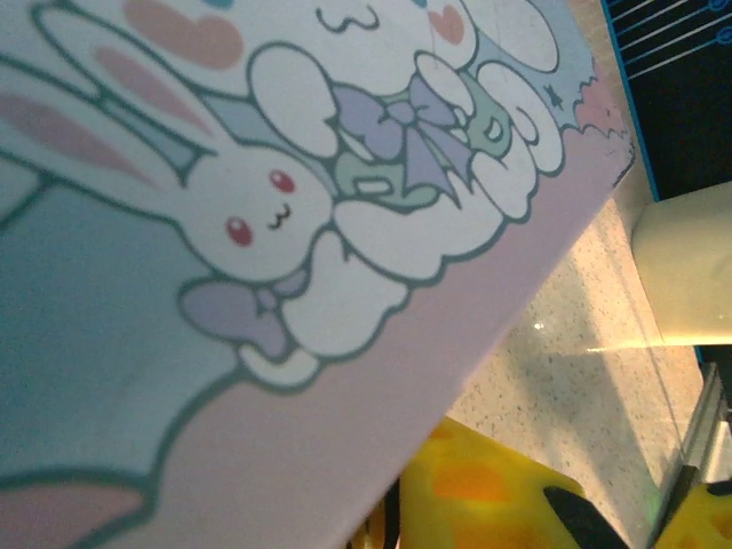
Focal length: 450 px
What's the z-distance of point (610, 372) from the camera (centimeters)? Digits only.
31.6

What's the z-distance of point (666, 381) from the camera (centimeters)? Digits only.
40.4

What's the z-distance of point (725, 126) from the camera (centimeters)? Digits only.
49.5

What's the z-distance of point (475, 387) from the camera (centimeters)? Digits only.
20.1

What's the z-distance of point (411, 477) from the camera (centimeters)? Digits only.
6.3

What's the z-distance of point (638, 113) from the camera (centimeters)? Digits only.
54.7

